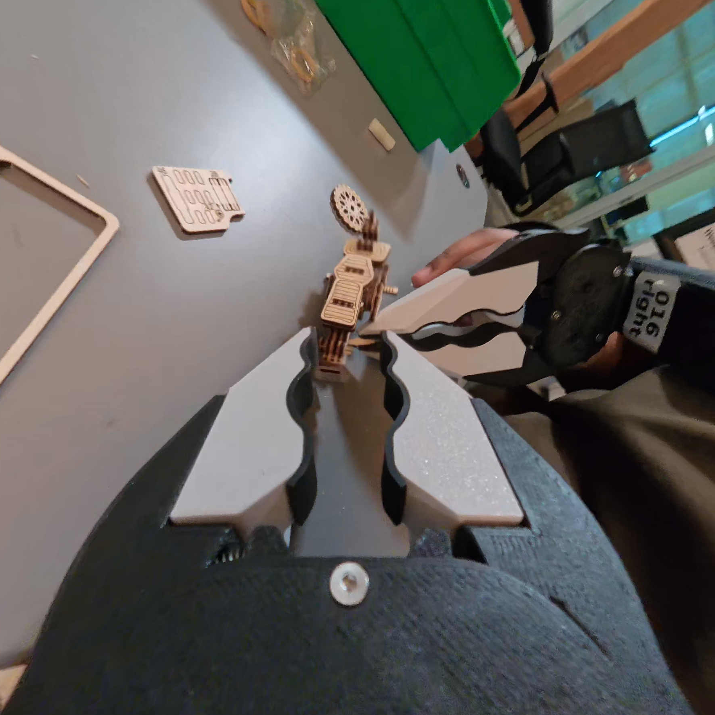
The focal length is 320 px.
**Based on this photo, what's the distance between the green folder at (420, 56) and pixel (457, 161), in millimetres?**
about 176 millimetres

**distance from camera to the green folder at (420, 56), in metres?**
about 0.278 metres

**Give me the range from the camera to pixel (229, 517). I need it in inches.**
about 2.4 inches

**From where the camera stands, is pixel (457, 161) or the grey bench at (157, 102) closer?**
the grey bench at (157, 102)

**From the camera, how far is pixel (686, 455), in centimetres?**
about 21.4 centimetres

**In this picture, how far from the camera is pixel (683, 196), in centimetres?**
about 332.9 centimetres

